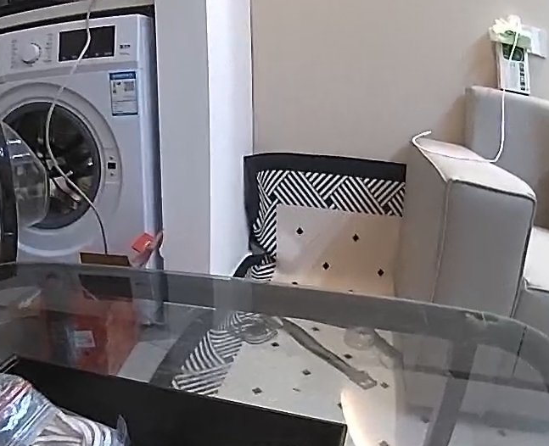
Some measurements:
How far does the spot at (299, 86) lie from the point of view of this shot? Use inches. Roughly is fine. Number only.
66

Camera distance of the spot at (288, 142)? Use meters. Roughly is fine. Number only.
1.75

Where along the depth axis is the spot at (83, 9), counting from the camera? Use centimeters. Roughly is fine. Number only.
120

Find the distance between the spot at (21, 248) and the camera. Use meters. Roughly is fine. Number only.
1.30

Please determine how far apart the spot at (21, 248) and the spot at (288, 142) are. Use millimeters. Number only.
917

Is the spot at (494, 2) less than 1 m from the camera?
no

